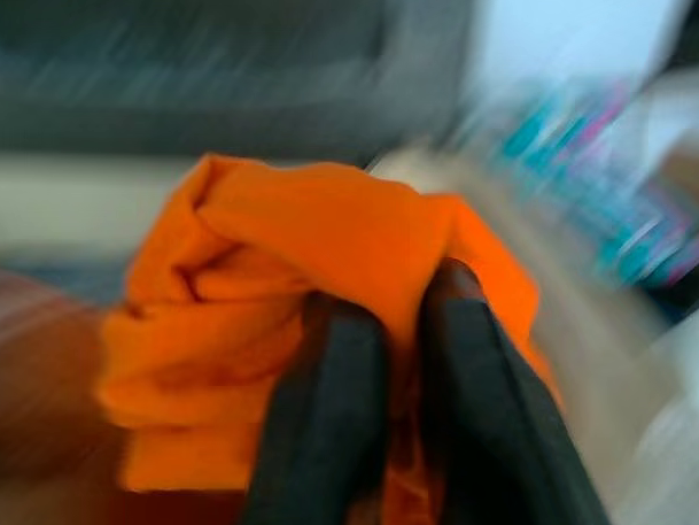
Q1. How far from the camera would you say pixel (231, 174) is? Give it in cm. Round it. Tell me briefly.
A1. The range from the camera to pixel (231, 174) is 10 centimeters.

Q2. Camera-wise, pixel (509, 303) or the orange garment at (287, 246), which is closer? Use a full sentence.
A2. In the comparison between pixel (509, 303) and the orange garment at (287, 246), the closer to the camera is the orange garment at (287, 246).

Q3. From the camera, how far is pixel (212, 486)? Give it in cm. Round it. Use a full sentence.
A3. Seen from the camera, pixel (212, 486) lies at a depth of 9 centimeters.

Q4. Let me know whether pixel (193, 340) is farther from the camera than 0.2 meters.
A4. no

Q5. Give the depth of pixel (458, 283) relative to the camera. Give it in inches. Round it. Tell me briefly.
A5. Pixel (458, 283) appears at a camera distance of 3 inches.

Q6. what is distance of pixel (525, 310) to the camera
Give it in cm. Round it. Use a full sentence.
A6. The estimated depth of pixel (525, 310) from the camera is 11 centimeters.

